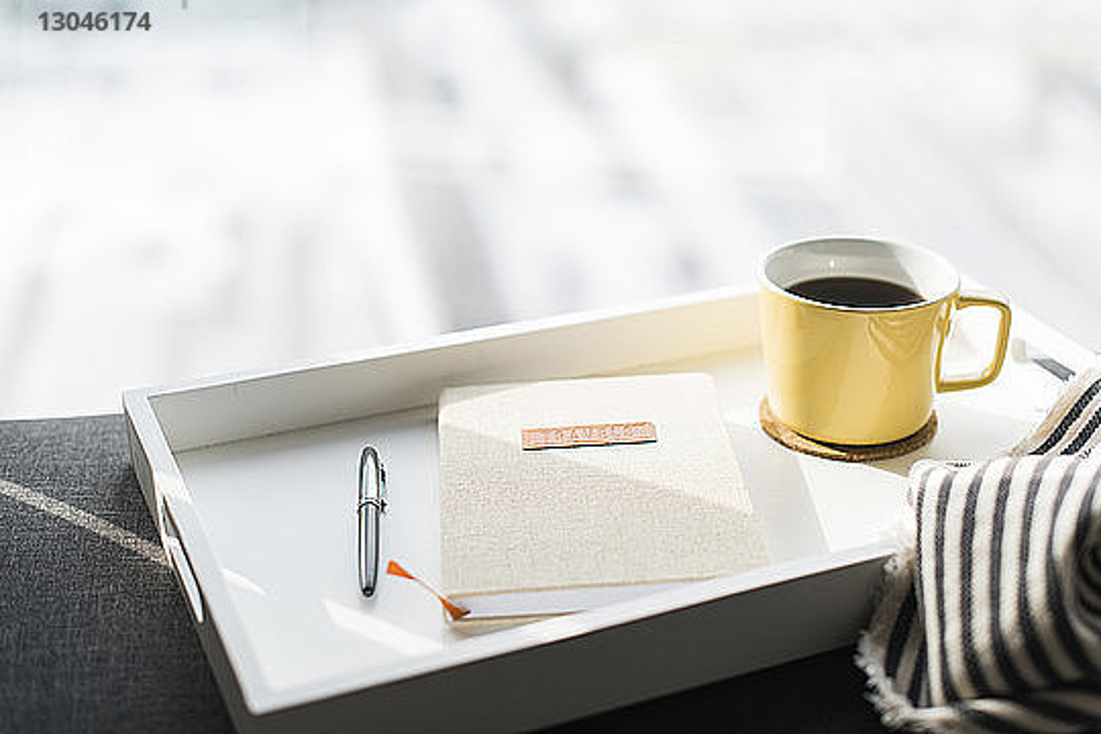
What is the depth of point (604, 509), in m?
0.72
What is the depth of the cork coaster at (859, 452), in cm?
79.2
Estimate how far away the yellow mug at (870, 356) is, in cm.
78.6
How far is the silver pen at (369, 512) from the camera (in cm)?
71.1
